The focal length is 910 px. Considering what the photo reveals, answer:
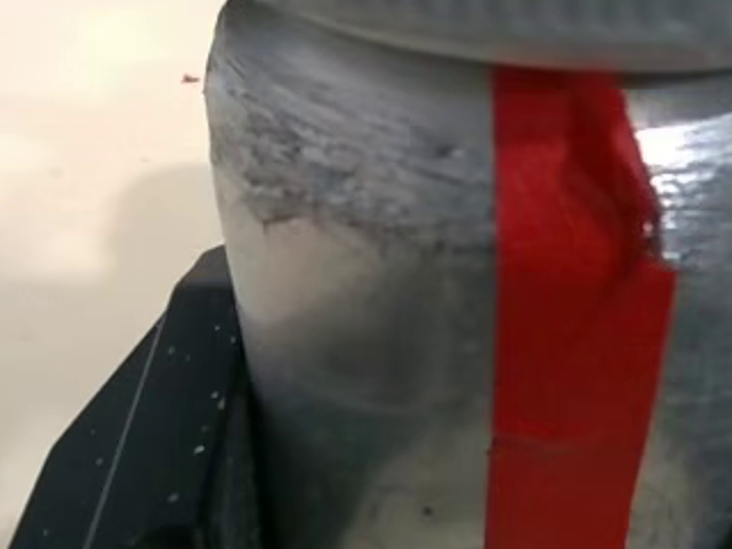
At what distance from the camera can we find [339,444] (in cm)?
6.3

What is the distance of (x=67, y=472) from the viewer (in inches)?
2.53

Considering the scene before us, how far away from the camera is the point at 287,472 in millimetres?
69

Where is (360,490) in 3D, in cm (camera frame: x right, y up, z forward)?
(0.0, -1.5, 6.4)

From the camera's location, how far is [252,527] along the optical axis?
73 mm

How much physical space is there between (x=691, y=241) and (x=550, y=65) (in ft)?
0.044

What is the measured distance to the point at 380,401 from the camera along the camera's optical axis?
2.33 inches

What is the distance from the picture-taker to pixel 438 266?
54 millimetres

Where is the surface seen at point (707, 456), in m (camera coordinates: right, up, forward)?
(0.023, -0.012, 0.059)

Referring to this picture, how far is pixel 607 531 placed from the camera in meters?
0.061

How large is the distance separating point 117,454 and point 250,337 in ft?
0.040

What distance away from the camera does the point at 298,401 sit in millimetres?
64

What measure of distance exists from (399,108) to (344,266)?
0.034 feet

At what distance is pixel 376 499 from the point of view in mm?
64

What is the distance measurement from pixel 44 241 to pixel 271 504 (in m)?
0.275

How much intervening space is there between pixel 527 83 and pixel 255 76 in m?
0.018

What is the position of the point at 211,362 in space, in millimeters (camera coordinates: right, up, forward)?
(-12, -7, 70)
